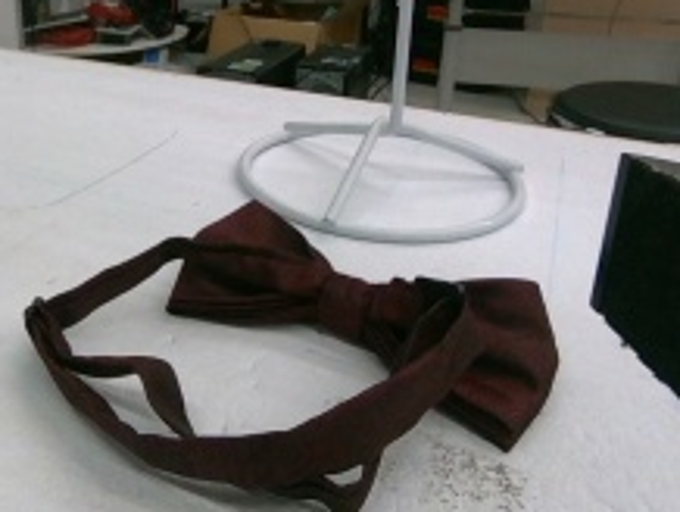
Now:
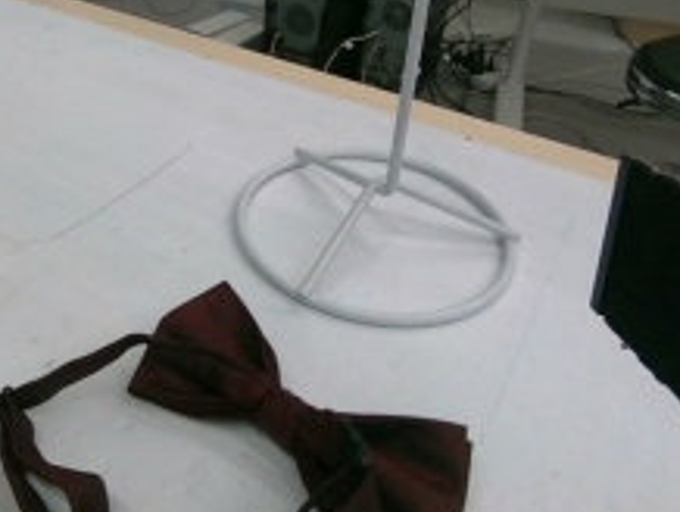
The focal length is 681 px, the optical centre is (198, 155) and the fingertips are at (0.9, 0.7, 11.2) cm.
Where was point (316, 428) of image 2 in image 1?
[388, 298]
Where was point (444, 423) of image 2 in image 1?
[515, 279]
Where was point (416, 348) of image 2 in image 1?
[453, 255]
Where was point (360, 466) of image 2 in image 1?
[455, 297]
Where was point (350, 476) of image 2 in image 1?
[444, 310]
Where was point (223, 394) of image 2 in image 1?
[277, 289]
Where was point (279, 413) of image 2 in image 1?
[343, 293]
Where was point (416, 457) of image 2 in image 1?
[494, 319]
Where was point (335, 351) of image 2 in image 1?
[375, 264]
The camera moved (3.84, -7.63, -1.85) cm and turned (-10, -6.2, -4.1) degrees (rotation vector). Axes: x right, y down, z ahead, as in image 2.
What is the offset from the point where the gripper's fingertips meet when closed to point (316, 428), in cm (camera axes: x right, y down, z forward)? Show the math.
Same point in image 1: (388, 298)
Lens distortion: small
Corrected for the turn = (388, 298) rotated by (10, 6.2, 4.1) degrees = (458, 196)
Parallax in y = 196 − 428 = -232 px
Pixels from centre = 196 − 155 = 41 px
Depth = (focal length × move down − pixels from centre × move ahead) / parallax = (681 × (-7.63) − 41 × (-1.85)) / (-232) = (-5196.03 − (-75.85)) / (-232) = -5120.18 / (-232) = 22.1 cm
Right of the camera = (x − centre x) × depth / focal length = (316 − 198) × 22.1 / 681 = 3.8 cm
Down from the camera = (y − centre y) × depth / focal length = (428 − 155) × 22.1 / 681 = 8.9 cm
Offset = (right, down, depth) − fingertips = (3.8, 8.9, 22.1) − (0.9, 0.7, 11.2) = (2.9, 8.2, 10.9) cm
Between the fingers? no
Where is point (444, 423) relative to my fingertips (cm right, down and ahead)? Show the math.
Same point in image 1: (515, 279)
Lens distortion: small
Corrected for the turn = (515, 279) rotated by (10, 6.2, 4.1) degrees = (596, 188)
Parallax in y = 188 − 423 = -235 px
Pixels from centre = 188 − 155 = 33 px
Depth = (focal length × move down − pixels from centre × move ahead) / parallax = (681 × (-7.63) − 33 × (-1.85)) / (-235) = (-5196.03 − (-61.05)) / (-235) = -5134.98 / (-235) = 21.9 cm
Right of the camera = (x − centre x) × depth / focal length = (444 − 198) × 21.9 / 681 = 7.9 cm
Down from the camera = (y − centre y) × depth / focal length = (423 − 155) × 21.9 / 681 = 8.6 cm
Offset = (right, down, depth) − fingertips = (7.9, 8.6, 21.9) − (0.9, 0.7, 11.2) = (7.0, 7.9, 10.7) cm
Between the fingers? no
